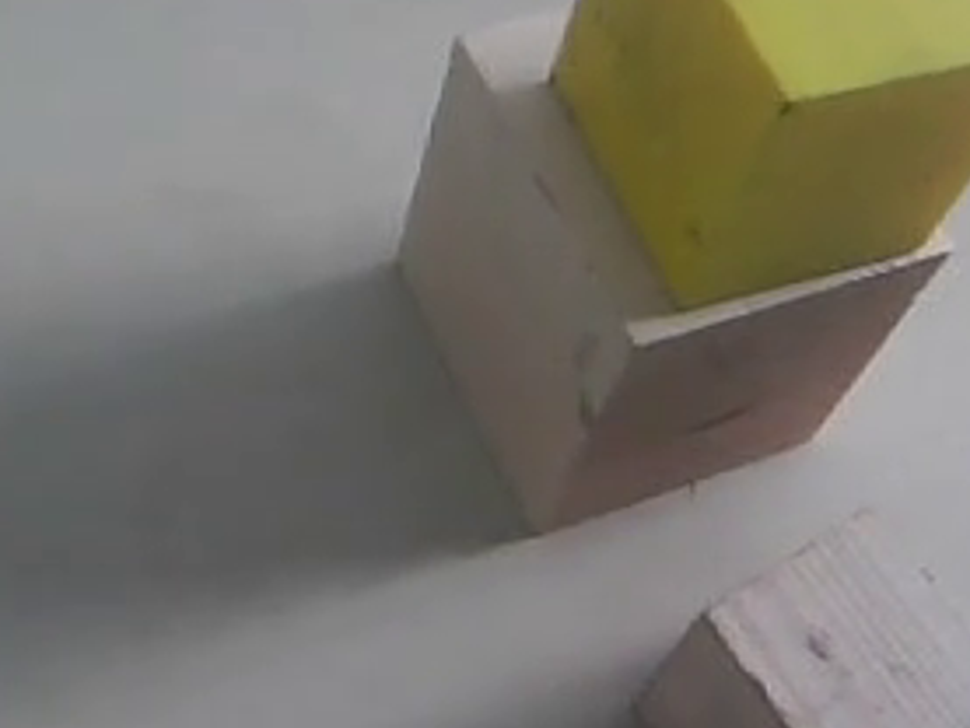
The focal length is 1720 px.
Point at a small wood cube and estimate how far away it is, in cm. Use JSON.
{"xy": [611, 397], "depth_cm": 34.2}
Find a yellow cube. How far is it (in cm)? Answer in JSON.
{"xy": [810, 40], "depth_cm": 28.7}
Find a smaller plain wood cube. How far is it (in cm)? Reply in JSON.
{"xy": [835, 677], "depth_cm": 33.7}
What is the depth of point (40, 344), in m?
0.383
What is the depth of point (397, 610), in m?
0.375
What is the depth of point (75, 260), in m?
0.396
